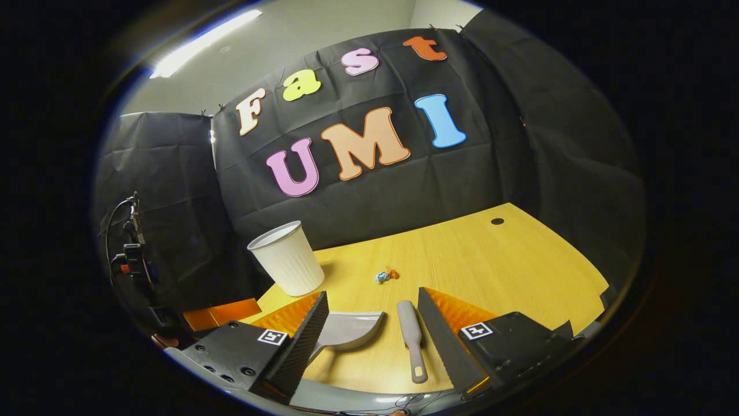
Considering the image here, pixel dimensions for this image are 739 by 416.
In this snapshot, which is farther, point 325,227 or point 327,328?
point 325,227

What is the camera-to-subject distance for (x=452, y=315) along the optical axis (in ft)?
0.324

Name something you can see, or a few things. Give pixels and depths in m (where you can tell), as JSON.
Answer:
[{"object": "dustpan", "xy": [346, 331], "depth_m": 0.380}, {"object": "bin", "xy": [287, 258], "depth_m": 0.588}, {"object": "stand", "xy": [130, 254]}, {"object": "small grey broom", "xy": [411, 338], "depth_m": 0.279}]

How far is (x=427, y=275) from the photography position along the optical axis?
548 millimetres

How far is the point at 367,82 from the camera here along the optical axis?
30.74 inches

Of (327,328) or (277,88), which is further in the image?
(277,88)

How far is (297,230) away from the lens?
649 mm

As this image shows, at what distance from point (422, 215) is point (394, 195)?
194 millimetres

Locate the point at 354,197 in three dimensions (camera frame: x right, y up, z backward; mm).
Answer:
(-83, 87, -974)

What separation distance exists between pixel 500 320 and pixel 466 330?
0.023 meters

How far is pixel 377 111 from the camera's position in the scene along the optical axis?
827 millimetres

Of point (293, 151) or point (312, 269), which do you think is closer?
point (312, 269)

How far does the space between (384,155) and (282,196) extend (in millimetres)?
663

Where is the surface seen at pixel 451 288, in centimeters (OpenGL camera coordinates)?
(22.8, -24.4, -45.1)

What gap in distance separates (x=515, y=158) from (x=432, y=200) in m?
0.591

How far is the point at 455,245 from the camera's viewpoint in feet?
2.167

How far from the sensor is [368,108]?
0.829 meters

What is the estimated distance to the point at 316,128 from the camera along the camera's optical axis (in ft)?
2.951
